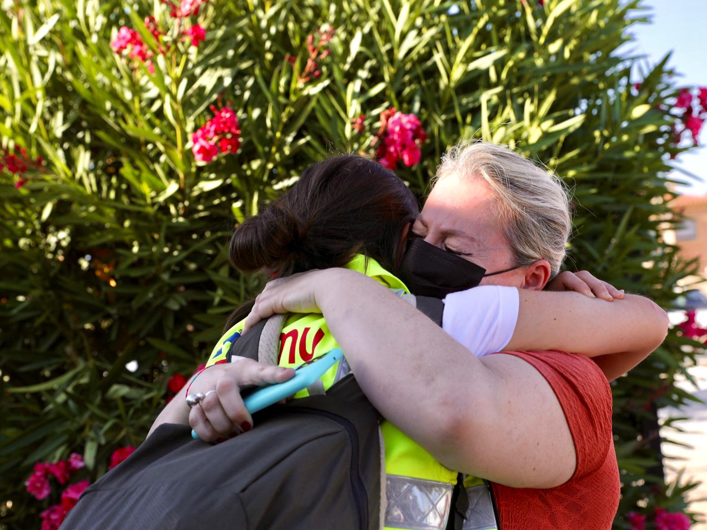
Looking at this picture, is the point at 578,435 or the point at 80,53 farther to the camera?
the point at 80,53

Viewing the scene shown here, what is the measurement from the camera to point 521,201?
4.61 feet

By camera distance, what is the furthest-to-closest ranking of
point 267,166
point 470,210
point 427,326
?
point 267,166
point 470,210
point 427,326

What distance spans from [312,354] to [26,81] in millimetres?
2686

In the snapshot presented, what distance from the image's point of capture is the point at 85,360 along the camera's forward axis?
3.23 meters

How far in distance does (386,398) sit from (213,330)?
2.11m

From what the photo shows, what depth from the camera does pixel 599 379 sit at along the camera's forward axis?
45.8 inches

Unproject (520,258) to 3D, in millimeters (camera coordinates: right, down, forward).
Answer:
(350, -14, 1424)

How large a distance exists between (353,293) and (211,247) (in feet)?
6.86

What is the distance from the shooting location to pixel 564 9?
3.23 m

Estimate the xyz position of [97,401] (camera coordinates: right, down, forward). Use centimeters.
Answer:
(-109, 58, 294)

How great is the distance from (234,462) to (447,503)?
1.16 feet

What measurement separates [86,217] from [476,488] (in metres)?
2.41

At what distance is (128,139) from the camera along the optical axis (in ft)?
10.4

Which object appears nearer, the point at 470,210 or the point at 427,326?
the point at 427,326

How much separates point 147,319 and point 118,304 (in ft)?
0.52

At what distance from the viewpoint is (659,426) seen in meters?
3.41

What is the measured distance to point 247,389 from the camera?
1.01m

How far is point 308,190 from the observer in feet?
4.44

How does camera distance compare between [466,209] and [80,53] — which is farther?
[80,53]

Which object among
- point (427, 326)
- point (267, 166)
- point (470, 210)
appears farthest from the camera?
point (267, 166)

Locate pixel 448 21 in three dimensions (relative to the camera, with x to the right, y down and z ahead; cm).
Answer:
(45, -115, 321)

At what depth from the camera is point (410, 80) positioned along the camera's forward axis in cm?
327
